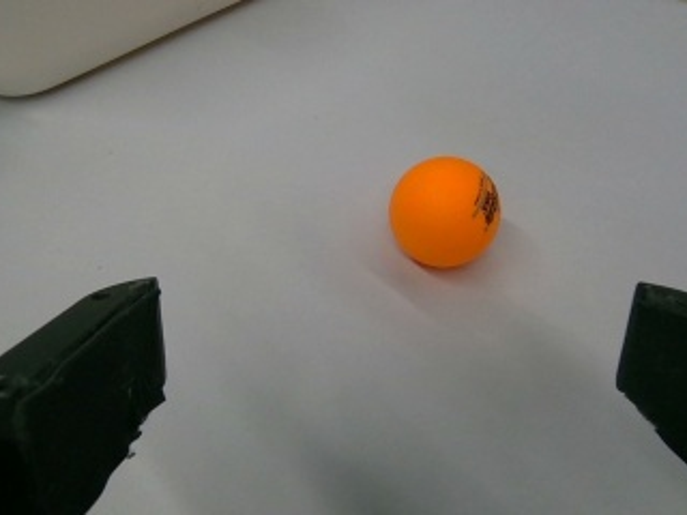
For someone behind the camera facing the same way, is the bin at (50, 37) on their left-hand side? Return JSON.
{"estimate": "yes"}
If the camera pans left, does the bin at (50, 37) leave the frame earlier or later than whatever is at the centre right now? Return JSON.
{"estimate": "later"}
